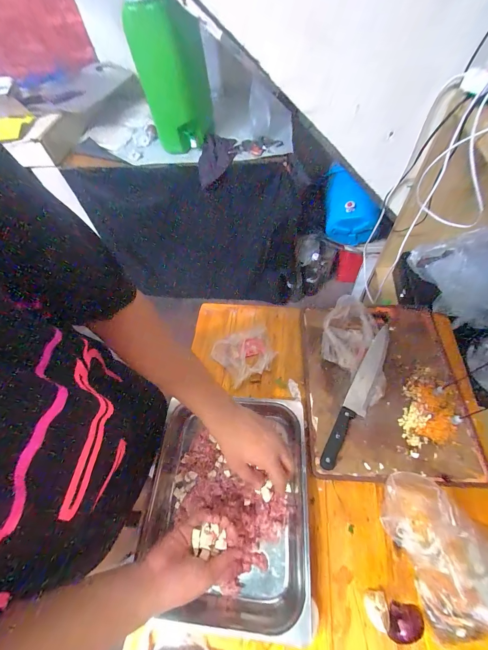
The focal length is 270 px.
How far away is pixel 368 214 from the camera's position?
44.48 inches

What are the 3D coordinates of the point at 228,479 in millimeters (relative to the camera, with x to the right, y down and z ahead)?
(-27, 273, 475)

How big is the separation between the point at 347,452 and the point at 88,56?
2.058 meters

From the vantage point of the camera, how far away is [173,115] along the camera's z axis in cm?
106.3

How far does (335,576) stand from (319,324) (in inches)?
17.71

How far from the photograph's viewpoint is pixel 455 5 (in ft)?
1.254

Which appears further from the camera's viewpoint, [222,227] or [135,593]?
[222,227]

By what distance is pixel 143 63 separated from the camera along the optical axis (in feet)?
3.158

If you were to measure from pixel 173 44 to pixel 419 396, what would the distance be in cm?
120.0

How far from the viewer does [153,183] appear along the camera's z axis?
1168 mm

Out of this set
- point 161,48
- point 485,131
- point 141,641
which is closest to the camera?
point 141,641

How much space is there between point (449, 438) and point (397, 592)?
254mm

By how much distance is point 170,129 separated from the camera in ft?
3.693

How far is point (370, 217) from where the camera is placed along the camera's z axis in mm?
1134

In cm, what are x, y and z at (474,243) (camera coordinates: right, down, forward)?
(63.5, -22.3, 74.1)

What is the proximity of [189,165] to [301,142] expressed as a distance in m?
0.439

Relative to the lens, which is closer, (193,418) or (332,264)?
(193,418)

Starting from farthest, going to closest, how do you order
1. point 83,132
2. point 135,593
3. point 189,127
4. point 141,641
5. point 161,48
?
point 83,132 → point 189,127 → point 161,48 → point 141,641 → point 135,593

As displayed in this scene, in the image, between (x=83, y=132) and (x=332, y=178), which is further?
(x=83, y=132)

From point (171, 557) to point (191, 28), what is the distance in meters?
1.208

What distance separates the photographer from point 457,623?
0.355 m

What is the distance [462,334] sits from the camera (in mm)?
670

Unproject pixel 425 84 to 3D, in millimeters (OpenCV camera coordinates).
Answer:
(370, -490, 548)
